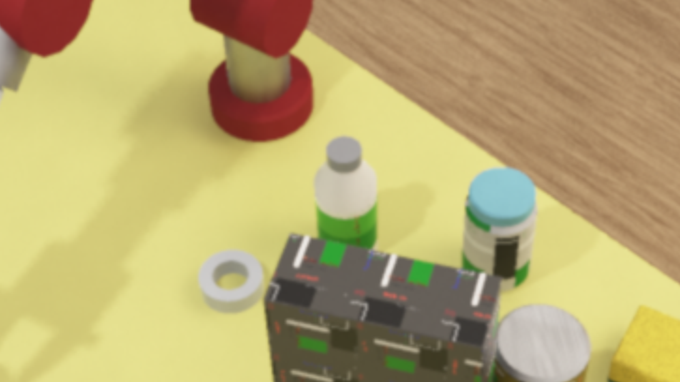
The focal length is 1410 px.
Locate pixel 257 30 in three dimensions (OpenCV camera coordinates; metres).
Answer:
(-0.072, -0.139, 1.234)

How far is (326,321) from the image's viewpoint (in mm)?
964

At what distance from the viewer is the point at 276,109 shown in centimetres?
132.6

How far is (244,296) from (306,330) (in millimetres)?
233

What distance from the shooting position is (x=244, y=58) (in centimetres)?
129.0

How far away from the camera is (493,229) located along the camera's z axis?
3.797 ft

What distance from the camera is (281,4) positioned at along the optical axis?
1235mm

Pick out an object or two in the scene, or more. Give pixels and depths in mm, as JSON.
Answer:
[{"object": "jar", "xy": [501, 225], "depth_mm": 1151}, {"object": "box", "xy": [383, 362], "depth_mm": 982}, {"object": "can", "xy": [538, 379], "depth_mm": 1037}]

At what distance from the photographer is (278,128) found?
1.331 meters

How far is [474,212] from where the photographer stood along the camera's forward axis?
3.800ft

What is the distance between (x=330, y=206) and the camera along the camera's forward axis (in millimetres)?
1184

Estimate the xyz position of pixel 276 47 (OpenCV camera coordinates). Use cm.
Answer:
(-5.7, -12.7, 126.0)
